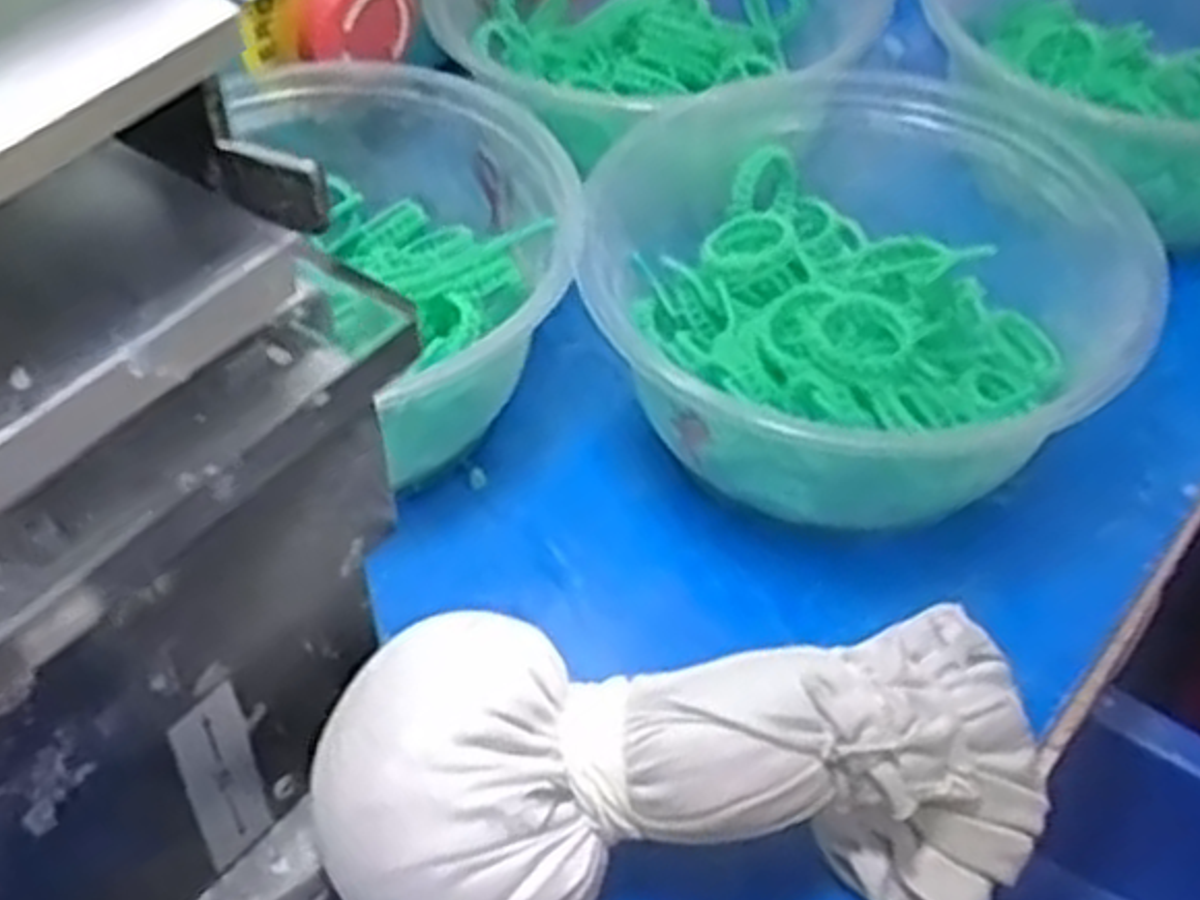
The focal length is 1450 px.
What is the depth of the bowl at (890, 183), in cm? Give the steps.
Endpoints: (577, 284), (1169, 284)
True size ≈ 15.1 cm
Size in pixels = 1169 − 577 = 592 px
Depth = focal length × true size / size in pixels = 1450 × 15.1 / 592 = 37.0 cm
